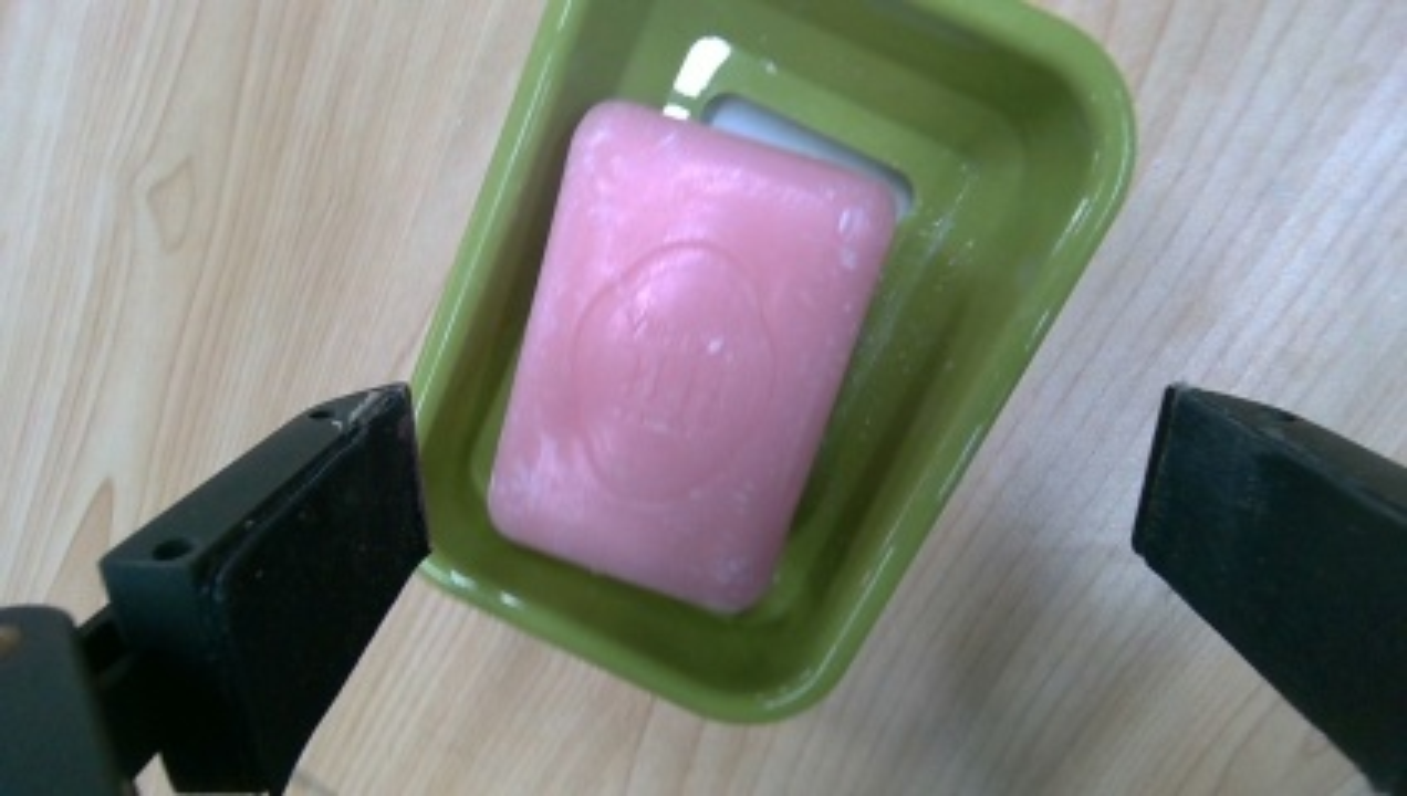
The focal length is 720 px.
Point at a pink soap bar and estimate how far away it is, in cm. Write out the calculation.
Position in the image: (721, 237)
Edge pixels: (608, 571), (746, 145)
Span in pixels = √((746 − 608)² + (571 − 145)²) = 448 px
Real span ≈ 7.2 cm
Depth = focal length × real span / span in pixels = 720 × 7.2 / 448 = 11.6 cm
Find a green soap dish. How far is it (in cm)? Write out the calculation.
Position in the image: (963, 91)
Edge pixels: (490, 179), (991, 422)
Span in pixels = √((991 − 490)² + (422 − 179)²) = 557 px
Real span ≈ 8.9 cm
Depth = focal length × real span / span in pixels = 720 × 8.9 / 557 = 11.5 cm
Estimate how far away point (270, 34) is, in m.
0.146
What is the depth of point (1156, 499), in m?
0.090
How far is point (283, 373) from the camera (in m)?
0.165
